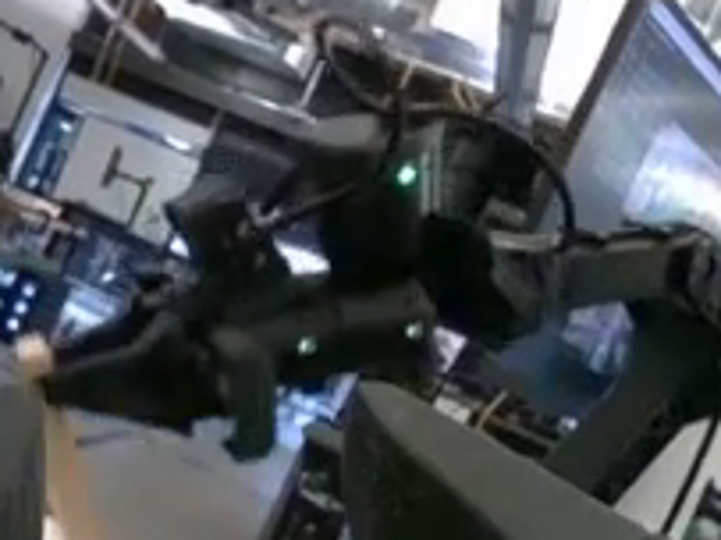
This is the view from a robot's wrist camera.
Question: What is the depth value of point (548, 364)?
Answer: ~1.23 m

Question: Which object has the greater depth, point (15, 33) or point (477, 165)?
Answer: point (15, 33)

Question: Tell me how far into the scene point (108, 23) sits, measured from the camera.
Answer: ~5.24 m

Question: distance point (69, 385) and point (477, 165)
Answer: ~0.86 m

Question: Taking depth into account, what's the distance between point (15, 33) and point (108, 23)?
Answer: ~0.44 m

Question: If I'm looking through this camera, how far away is point (264, 250)?
Answer: ~0.56 m

